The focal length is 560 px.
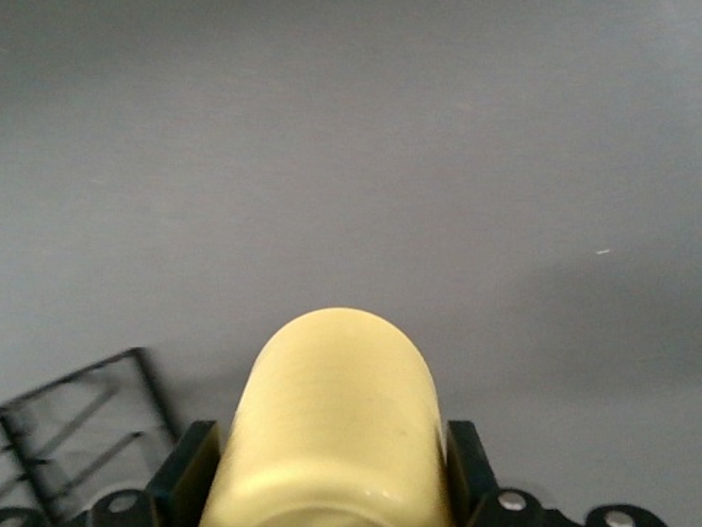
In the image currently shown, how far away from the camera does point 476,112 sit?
320 mm

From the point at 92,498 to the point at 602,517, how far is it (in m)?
0.420

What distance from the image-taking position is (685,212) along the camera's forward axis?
30.8 cm

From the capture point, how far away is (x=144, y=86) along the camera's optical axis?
0.357 metres

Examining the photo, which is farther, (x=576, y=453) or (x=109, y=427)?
(x=109, y=427)

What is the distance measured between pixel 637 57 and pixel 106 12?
319 millimetres

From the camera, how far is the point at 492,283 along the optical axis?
33.6cm

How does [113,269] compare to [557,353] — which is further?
[113,269]

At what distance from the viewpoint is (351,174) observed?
0.341 m

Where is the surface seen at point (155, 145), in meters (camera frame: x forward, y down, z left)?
(0.363, -0.076, 0.126)

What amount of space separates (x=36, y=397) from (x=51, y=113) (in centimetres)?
20.6

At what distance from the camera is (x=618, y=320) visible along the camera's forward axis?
12.82 inches

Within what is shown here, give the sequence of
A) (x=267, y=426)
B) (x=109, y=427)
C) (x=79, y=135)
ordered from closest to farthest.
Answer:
(x=267, y=426) → (x=79, y=135) → (x=109, y=427)

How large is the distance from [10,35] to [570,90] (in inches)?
14.05

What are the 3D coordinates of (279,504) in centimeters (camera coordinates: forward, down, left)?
(11.7, 5.0, 1.5)

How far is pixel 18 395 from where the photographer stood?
42.0 centimetres

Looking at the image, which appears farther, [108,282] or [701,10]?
[108,282]

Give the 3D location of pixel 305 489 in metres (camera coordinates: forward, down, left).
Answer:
(0.117, 0.047, 0.009)

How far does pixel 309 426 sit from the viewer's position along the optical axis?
134mm

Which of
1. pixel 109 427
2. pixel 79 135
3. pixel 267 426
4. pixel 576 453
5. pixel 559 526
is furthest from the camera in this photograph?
pixel 109 427

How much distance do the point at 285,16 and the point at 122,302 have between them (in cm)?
21.8

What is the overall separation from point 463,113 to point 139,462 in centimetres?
32.9

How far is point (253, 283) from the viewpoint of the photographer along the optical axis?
367 millimetres
